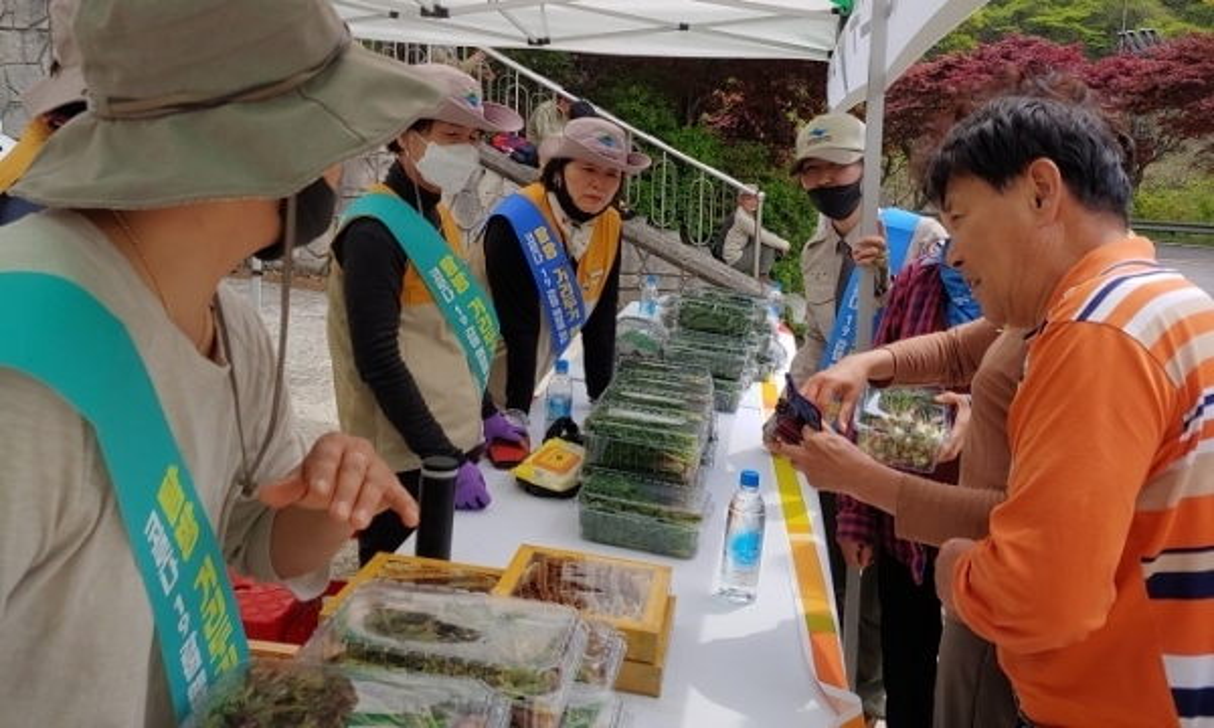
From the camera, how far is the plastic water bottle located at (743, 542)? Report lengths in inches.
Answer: 82.3 in
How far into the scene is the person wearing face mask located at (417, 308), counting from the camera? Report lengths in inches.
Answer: 98.6 in
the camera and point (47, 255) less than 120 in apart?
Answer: yes
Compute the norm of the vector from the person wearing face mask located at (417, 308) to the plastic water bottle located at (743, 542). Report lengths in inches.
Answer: 32.4 in
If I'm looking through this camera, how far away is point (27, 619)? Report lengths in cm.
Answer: 123.5 cm
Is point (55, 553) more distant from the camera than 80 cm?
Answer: yes
